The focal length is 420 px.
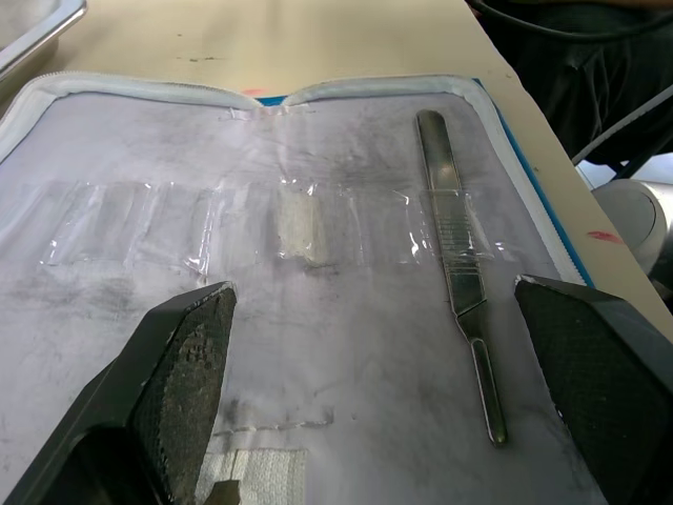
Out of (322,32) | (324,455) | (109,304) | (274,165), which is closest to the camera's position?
(324,455)

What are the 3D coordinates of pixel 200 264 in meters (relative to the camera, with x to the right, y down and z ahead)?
(-0.038, 0.004, 0.115)

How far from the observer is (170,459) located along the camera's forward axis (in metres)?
0.064

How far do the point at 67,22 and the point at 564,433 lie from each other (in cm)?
30.1

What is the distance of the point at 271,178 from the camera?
0.452 feet

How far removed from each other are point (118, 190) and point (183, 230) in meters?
0.031

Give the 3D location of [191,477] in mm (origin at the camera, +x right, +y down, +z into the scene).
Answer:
(-25, 40, 72)

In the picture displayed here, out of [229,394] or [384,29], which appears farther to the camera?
[384,29]

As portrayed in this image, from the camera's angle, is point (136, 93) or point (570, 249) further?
point (136, 93)

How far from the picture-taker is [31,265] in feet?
0.374

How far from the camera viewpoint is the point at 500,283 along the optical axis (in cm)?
10.9

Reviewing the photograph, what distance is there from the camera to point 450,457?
0.083 m

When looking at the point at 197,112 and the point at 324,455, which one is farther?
the point at 197,112

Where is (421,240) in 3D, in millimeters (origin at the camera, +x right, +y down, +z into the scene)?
(24, -3, 119)

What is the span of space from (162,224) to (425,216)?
0.079m

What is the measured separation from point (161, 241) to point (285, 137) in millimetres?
60

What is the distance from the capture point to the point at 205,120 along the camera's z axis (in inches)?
6.35

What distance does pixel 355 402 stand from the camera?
9.1cm

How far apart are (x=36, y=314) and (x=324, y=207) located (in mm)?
83

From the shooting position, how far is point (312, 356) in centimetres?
9.9

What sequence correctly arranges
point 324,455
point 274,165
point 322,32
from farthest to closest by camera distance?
point 322,32 > point 274,165 > point 324,455

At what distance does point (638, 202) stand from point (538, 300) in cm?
30.6

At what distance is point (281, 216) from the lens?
0.124m
